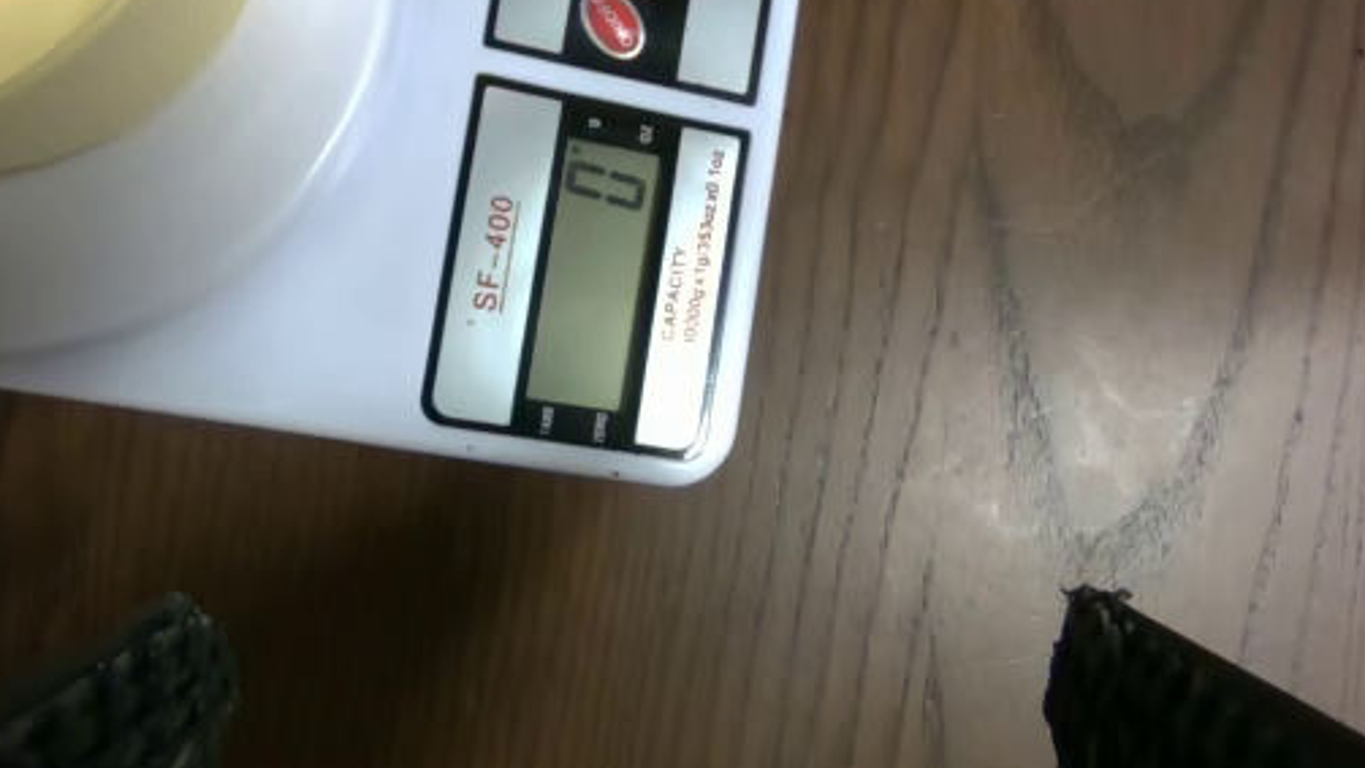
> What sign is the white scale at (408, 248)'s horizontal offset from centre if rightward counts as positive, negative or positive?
negative
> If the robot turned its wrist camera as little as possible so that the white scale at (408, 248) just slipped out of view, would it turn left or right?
right
